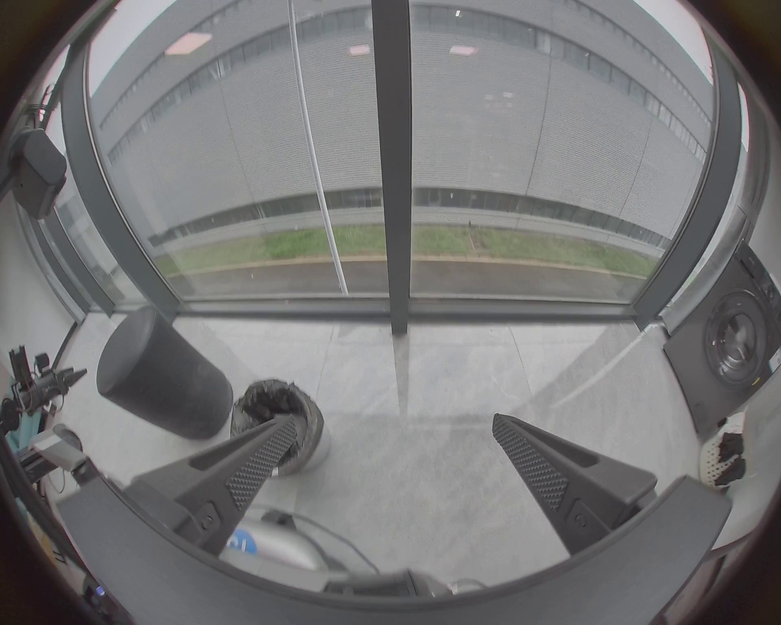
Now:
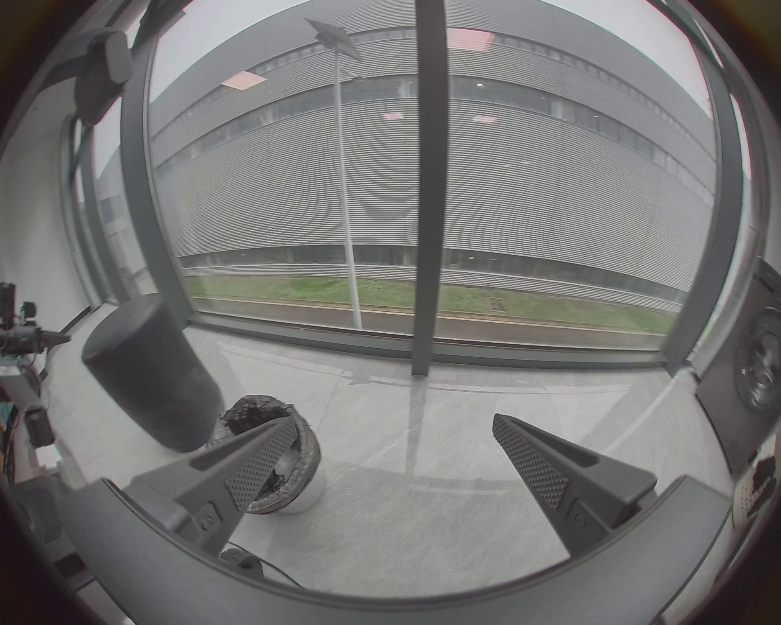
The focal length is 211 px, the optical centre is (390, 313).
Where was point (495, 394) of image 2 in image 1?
[468, 346]
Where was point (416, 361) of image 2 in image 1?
[394, 322]
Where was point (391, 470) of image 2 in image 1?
[382, 420]
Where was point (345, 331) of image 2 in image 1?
[327, 299]
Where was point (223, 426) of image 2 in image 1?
[239, 411]
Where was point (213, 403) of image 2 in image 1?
[222, 388]
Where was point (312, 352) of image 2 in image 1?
[300, 322]
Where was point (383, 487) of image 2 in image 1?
[377, 435]
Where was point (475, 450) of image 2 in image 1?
[451, 398]
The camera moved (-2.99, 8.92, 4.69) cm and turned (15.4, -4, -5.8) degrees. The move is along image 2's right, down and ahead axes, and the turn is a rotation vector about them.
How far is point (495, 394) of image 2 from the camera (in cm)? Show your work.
Same point in image 1: (468, 346)
Lens distortion: too large to triangulate
Depth ≈ 68.4 cm
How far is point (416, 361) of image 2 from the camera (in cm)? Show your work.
Same point in image 1: (394, 322)
Lens distortion: small
Corrected for the turn = (394, 322) rotated by (-15.4, 4, 5.8) degrees = (405, 382)
Disparity in y = 382 - 361 = 21 px
Pixels from centre = 382 - 313 = 69 px
Depth = (focal length * move down - pixels from centre * move ahead) / disparity = (211 * 8.92 - 69 * 4.69) / 21 = (1882.12 - 323.61) / 21 = 1558.51 / 21 = 74.2 cm
